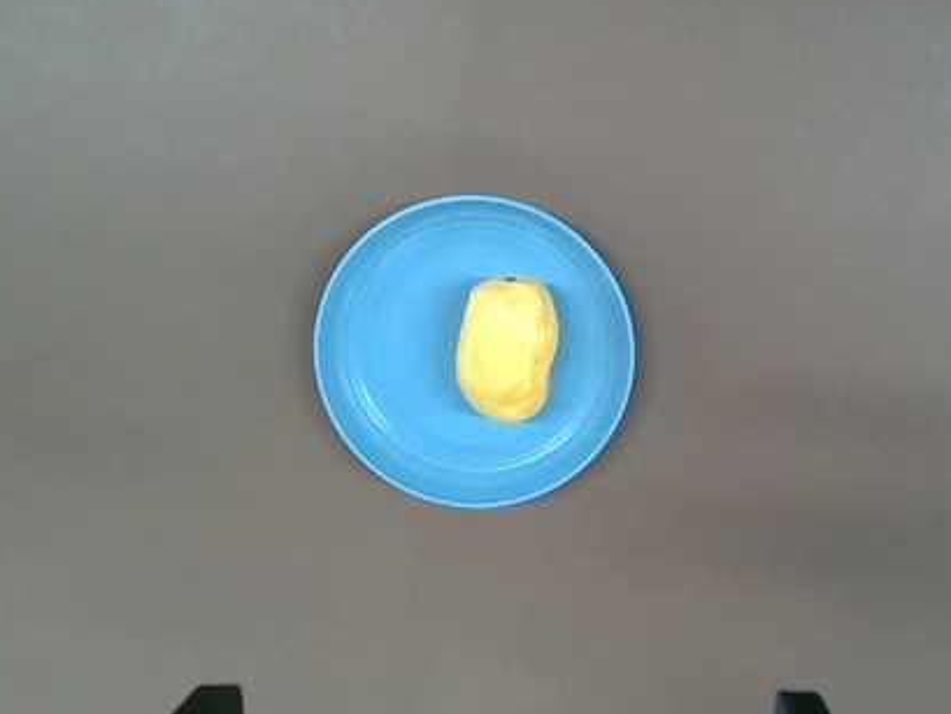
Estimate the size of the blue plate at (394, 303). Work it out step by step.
Physical span: about 20.3 cm
Edge pixels: (315, 351), (633, 351)
Span in the image = 633 - 315 = 318 px
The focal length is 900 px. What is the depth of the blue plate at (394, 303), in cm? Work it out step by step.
Depth = focal length * physical span / span in the image = 900 * 20.3 / 318 = 57.5 cm
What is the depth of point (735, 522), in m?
0.620
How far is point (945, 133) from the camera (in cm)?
55.9
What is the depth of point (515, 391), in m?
0.549
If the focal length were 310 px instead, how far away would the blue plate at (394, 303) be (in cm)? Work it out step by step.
Depth = focal length * physical span / span in the image = 310 * 20.3 / 318 = 19.8 cm
